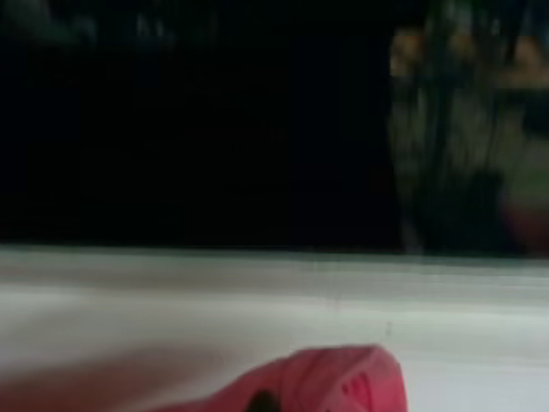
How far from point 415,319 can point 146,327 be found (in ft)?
0.52

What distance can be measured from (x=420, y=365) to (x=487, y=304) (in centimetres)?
5.3

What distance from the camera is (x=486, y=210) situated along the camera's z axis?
0.28 meters

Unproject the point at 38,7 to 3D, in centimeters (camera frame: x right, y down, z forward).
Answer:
(-12.2, -10.3, 27.9)

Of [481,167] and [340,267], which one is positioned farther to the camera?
[340,267]

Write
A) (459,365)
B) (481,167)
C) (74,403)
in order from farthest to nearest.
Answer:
(74,403)
(459,365)
(481,167)

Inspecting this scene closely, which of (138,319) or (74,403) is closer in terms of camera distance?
(138,319)

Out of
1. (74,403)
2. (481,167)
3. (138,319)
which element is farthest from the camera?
(74,403)

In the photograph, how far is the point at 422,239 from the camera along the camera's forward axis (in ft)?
0.96

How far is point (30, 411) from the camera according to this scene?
0.35 meters

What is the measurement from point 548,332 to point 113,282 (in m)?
0.25

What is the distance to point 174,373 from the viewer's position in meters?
0.33

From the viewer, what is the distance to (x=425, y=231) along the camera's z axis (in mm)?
290

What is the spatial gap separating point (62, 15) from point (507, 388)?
0.32 m

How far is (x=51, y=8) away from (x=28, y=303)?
17.5 centimetres

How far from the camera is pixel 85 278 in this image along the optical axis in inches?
12.74

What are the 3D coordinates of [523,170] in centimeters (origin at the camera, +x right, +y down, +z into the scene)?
(12.8, -1.8, 26.9)

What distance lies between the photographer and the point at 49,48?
286mm

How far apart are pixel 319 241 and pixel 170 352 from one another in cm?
11.5

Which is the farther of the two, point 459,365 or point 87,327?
point 87,327

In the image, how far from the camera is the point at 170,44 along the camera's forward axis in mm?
272

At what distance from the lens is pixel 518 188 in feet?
0.90

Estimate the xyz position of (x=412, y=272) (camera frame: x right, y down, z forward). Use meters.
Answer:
(0.076, 0.036, 0.288)
